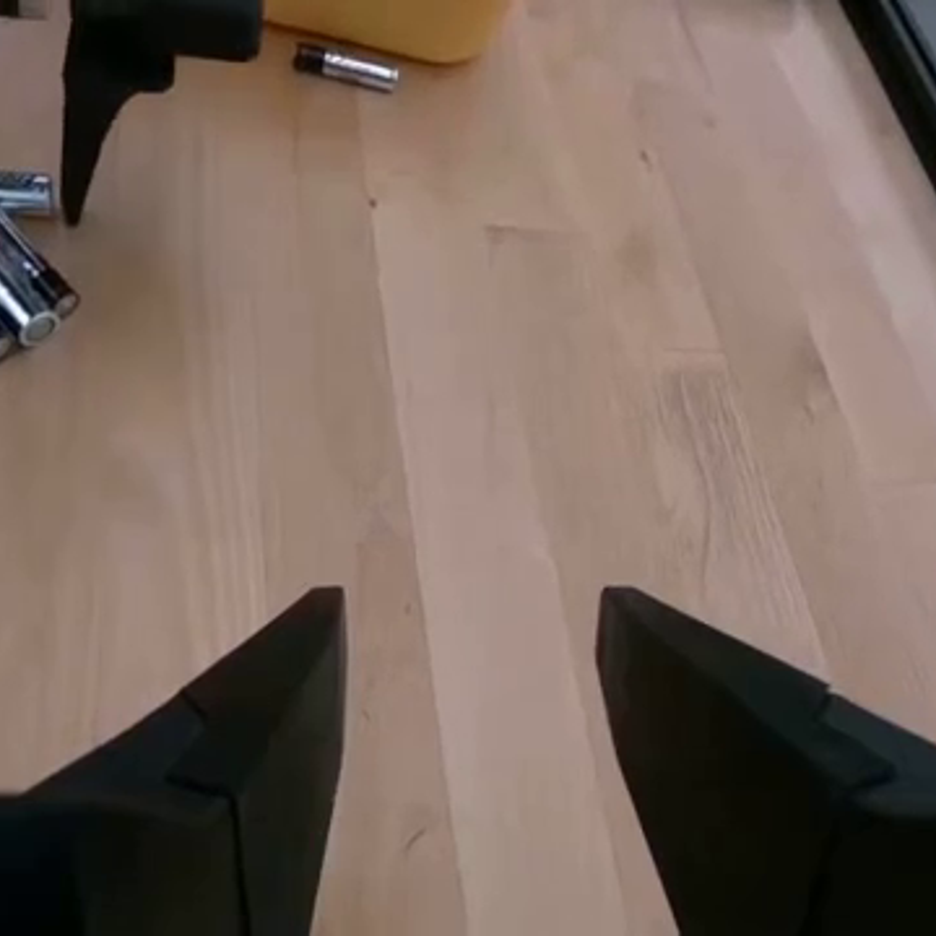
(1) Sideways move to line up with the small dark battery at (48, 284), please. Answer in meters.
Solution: left by 0.120 m
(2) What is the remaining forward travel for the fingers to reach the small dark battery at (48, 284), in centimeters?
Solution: 17.3 cm
